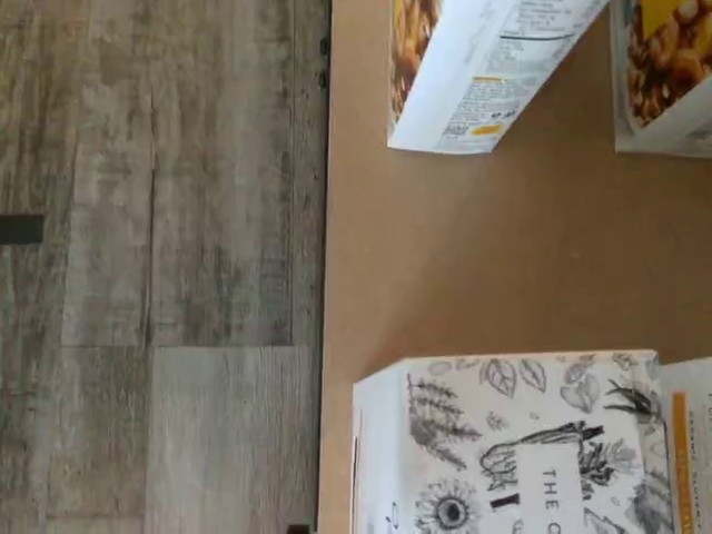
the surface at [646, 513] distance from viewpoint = 16 cm
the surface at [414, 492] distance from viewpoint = 16 cm
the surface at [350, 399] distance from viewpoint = 34 cm
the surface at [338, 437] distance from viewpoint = 33 cm
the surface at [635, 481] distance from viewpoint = 16 cm
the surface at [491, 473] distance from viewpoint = 16 cm
